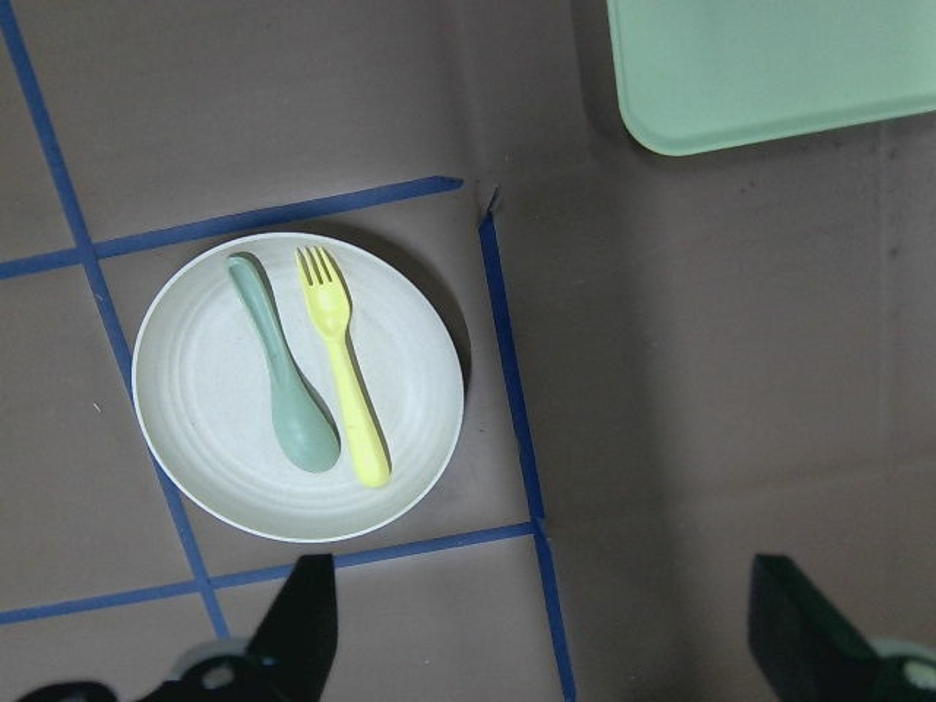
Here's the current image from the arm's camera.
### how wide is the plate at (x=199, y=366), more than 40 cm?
no

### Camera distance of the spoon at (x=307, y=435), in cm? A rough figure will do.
Depth: 44 cm.

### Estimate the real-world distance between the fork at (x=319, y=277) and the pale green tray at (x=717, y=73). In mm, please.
My estimate is 256 mm.

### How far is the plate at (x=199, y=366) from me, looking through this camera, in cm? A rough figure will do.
Roughly 43 cm.

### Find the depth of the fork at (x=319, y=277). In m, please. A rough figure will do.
I'd estimate 0.41 m.

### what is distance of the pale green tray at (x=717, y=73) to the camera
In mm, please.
It's roughly 384 mm from the lens.

